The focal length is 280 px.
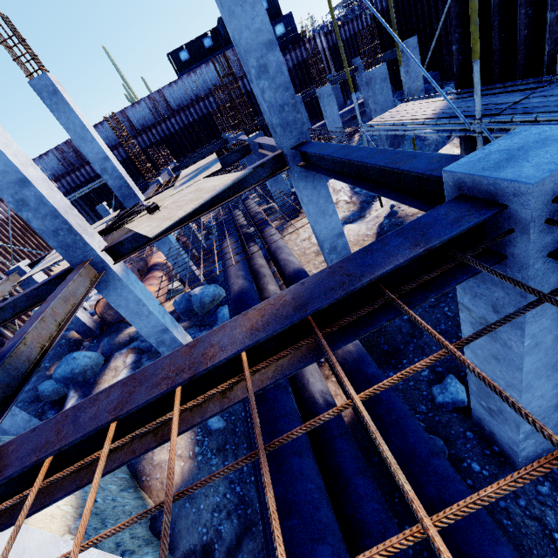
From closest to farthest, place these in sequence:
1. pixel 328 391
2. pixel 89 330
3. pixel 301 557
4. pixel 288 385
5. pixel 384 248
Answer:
pixel 384 248, pixel 301 557, pixel 288 385, pixel 328 391, pixel 89 330

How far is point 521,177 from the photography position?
1.45 metres

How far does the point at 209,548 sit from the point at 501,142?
7.19m

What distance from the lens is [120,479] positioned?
610 centimetres

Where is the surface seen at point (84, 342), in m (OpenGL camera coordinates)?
(-8.30, -2.69, -11.89)

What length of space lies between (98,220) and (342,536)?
32390 mm

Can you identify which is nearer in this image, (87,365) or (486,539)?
(486,539)

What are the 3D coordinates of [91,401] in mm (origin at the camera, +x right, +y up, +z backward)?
(-1222, -797, -1814)

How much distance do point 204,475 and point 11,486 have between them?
196 inches

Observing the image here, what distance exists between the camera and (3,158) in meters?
4.73

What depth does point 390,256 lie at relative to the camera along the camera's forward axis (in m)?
1.65

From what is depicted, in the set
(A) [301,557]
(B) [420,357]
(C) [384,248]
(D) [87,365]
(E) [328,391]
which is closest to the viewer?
(C) [384,248]

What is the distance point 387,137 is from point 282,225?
545cm

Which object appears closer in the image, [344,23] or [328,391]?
[328,391]

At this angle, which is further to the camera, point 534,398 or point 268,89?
point 268,89

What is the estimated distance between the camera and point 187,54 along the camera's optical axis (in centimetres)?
2936

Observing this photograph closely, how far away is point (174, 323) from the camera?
748cm

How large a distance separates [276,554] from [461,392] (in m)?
4.28

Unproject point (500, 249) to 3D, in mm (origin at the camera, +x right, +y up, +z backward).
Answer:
(1408, 186, -1777)

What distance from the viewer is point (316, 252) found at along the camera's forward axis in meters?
9.06

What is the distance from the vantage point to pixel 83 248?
5.67 m

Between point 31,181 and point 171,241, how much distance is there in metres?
6.00

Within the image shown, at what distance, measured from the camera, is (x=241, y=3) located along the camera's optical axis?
14.9 ft
